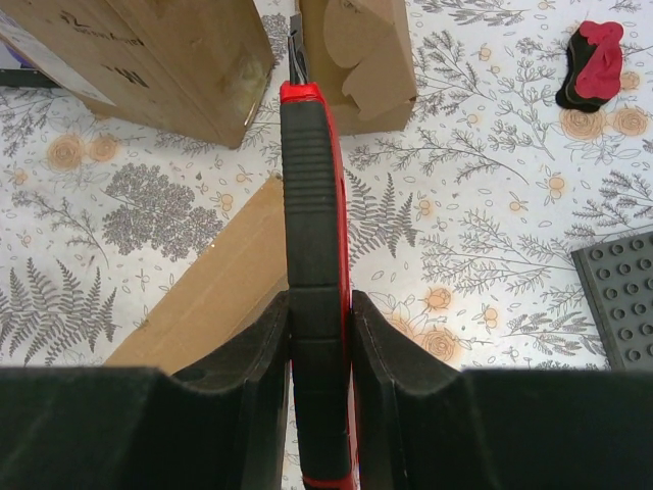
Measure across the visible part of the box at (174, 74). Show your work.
Actual size ≈ 18.6 cm
Edge pixels: (47, 74), (268, 74)
Apparent size = 268 − 47 = 221 px
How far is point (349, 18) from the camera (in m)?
0.225
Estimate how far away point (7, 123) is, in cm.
41.2
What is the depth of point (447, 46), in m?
0.383
